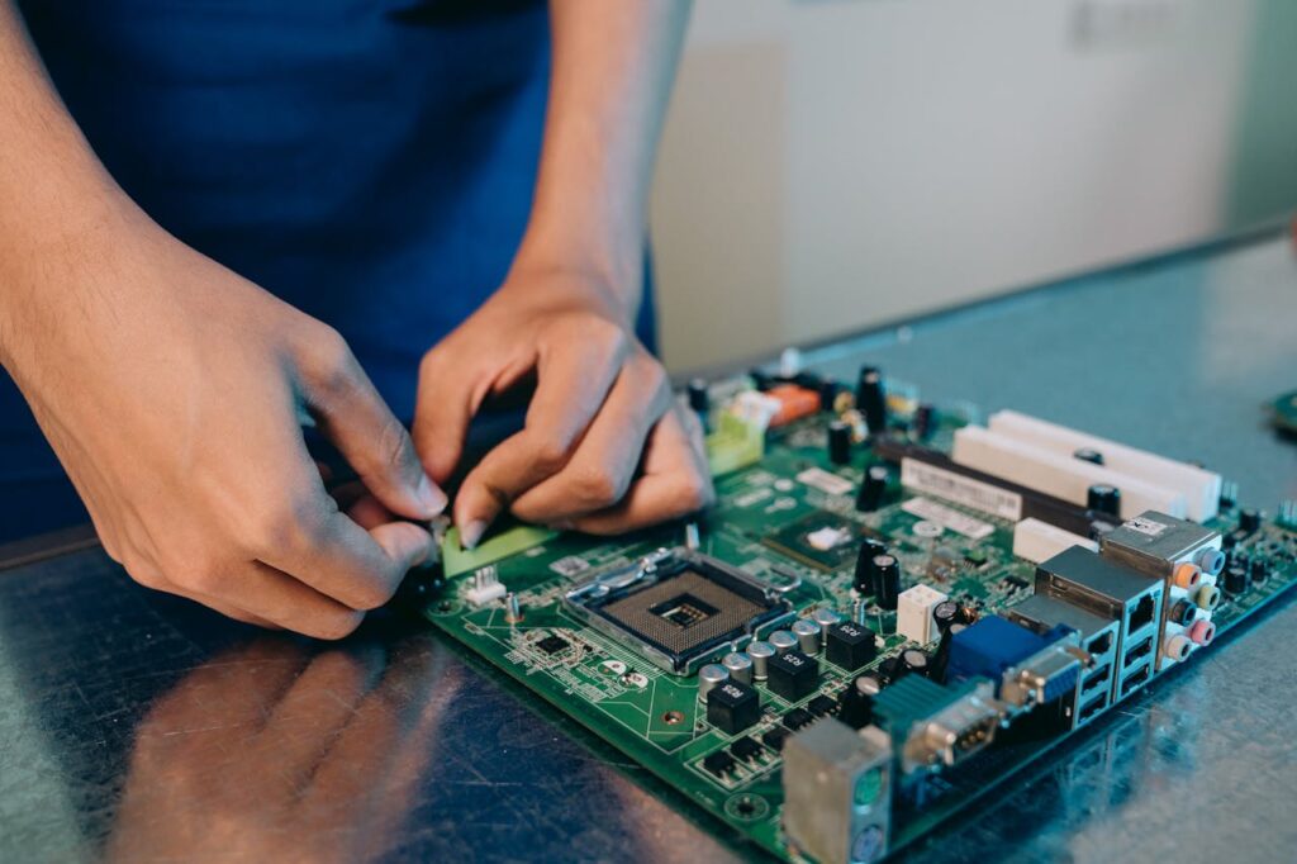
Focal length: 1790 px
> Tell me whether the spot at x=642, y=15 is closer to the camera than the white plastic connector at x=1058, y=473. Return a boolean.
false
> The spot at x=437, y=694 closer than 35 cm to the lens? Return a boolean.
false
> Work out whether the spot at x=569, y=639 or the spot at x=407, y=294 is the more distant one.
Looks like the spot at x=407, y=294.
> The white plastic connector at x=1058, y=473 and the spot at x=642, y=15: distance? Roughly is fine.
That's roughly 22 cm.
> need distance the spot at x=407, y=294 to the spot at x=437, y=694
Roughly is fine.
Looks like 23 cm.
